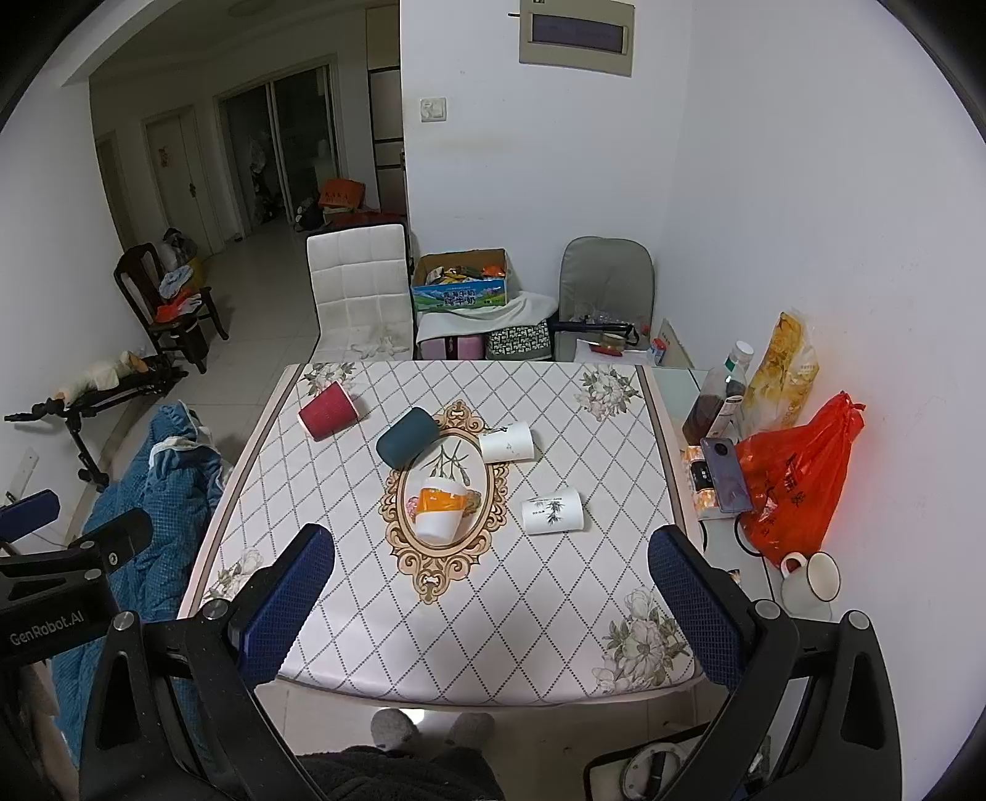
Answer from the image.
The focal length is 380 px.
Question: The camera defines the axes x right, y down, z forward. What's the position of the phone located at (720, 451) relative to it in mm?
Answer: 420, 61, 603

